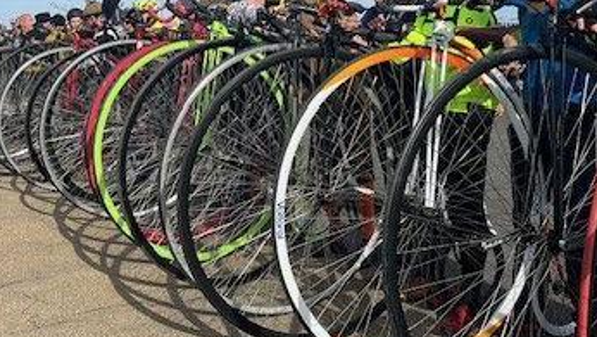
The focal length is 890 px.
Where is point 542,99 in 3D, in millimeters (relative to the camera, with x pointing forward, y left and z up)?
(3076, -834, 237)

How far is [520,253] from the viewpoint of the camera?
3.13m

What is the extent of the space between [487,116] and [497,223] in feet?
1.45

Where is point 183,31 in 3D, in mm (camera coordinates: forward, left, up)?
(5851, 758, 901)

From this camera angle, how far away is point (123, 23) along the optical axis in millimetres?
6910

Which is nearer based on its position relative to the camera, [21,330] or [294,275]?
[294,275]

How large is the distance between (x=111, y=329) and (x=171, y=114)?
122cm

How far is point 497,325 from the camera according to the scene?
3292mm

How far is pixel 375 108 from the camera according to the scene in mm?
3579

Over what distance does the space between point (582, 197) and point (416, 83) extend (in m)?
0.73

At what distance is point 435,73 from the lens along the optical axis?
322cm

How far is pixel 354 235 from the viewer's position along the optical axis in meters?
3.78

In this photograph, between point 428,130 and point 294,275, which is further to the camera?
point 294,275

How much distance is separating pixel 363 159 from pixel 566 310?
116 centimetres

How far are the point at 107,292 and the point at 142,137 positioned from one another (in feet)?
2.76

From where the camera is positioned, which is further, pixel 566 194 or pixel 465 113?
pixel 465 113

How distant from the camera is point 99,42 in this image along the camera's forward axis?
6873 mm

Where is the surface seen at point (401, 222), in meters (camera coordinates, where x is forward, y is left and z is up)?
(2.94, -0.34, -0.17)

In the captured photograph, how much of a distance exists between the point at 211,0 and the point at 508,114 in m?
3.91

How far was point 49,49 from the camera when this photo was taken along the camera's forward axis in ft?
24.6

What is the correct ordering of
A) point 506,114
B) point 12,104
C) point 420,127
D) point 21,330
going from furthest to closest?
point 12,104
point 21,330
point 506,114
point 420,127

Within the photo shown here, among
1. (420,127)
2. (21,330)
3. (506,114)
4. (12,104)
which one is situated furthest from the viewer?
(12,104)

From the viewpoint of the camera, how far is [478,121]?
369 centimetres
